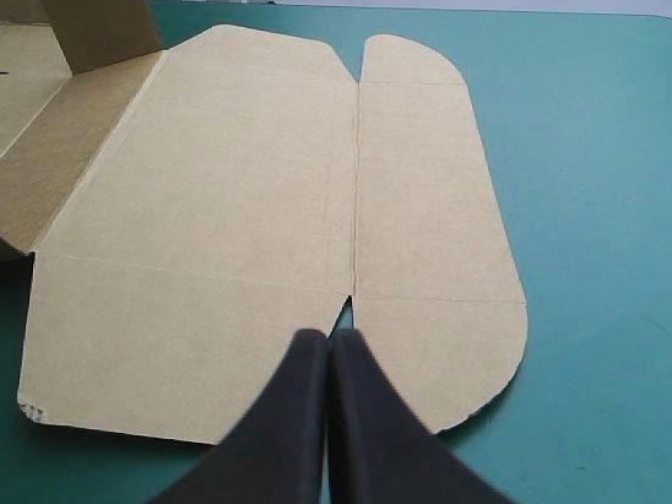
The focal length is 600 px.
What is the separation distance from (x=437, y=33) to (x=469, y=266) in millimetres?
363

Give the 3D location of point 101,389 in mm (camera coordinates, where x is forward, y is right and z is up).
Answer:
(305, -117, -68)

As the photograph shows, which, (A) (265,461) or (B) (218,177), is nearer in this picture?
(A) (265,461)

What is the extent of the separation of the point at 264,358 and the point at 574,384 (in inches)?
6.25

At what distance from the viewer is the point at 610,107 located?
1.743 ft

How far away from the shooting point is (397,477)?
0.239 feet

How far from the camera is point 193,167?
446mm

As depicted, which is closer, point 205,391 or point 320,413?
point 320,413

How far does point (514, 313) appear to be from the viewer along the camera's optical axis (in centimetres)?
35.2

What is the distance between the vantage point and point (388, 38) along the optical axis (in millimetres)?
637

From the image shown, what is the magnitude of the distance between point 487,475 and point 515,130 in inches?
12.14

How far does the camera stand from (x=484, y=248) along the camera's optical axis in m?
0.393

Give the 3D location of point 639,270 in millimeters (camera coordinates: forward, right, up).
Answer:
(381, 186, -11)

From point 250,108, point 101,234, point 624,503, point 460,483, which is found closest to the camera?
point 460,483

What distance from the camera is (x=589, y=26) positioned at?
2.183 feet

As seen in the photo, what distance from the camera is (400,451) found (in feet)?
0.259

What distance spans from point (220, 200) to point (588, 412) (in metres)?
0.259

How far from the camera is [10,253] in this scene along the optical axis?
353 millimetres

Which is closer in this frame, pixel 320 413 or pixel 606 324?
pixel 320 413

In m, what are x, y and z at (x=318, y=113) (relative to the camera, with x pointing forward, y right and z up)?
(0.517, -0.015, 0.120)

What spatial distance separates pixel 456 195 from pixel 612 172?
0.407 feet

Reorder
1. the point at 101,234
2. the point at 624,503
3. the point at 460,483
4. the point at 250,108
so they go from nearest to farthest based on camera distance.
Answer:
the point at 460,483 → the point at 624,503 → the point at 101,234 → the point at 250,108

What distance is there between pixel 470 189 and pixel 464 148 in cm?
5.5
